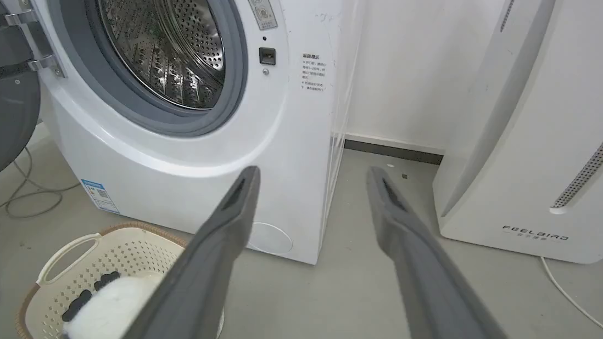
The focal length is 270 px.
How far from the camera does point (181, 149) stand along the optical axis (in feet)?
1.715

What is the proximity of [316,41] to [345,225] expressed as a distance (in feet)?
1.799

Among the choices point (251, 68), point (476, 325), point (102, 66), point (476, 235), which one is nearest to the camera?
point (476, 325)

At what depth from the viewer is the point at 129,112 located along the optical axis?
0.499 meters

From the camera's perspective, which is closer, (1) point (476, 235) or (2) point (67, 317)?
(2) point (67, 317)

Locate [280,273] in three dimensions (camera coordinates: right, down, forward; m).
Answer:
(-0.049, 0.241, 0.639)

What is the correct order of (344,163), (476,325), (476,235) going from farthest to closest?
(344,163), (476,235), (476,325)

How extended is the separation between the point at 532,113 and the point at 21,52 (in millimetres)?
861

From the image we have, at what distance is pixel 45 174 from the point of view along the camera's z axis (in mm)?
890

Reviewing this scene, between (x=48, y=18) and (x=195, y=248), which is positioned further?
(x=48, y=18)

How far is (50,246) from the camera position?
0.678 metres

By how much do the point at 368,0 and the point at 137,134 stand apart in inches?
26.01

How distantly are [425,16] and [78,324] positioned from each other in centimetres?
98.9

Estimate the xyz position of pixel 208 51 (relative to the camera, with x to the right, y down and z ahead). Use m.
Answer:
(-0.279, -0.355, 0.799)

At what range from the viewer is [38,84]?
1.539ft

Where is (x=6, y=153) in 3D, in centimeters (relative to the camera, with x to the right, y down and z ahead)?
(-54.2, -2.8, 48.1)

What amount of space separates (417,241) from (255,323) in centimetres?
57.3

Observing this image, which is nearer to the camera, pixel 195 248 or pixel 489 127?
pixel 195 248

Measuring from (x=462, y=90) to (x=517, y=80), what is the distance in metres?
0.357

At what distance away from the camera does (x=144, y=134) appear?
0.524 metres

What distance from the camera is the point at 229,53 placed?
0.370m

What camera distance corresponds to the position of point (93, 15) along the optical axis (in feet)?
1.548

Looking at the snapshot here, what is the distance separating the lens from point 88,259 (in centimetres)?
51.8
